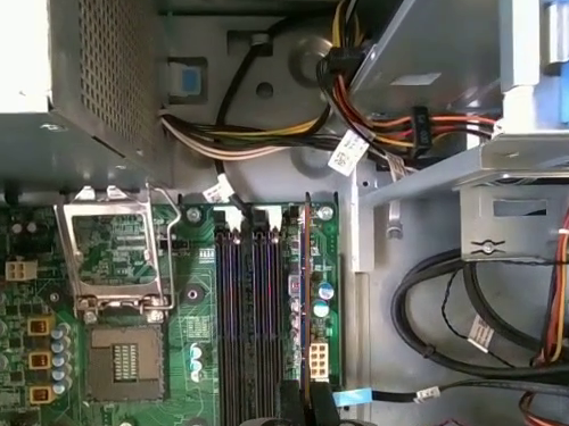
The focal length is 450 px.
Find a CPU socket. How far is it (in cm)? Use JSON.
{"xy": [126, 360], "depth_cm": 24.4}
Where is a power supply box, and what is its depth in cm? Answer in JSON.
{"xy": [23, 81], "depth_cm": 10.2}
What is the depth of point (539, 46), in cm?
10.4
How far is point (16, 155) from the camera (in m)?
0.150
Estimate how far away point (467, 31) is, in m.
0.147
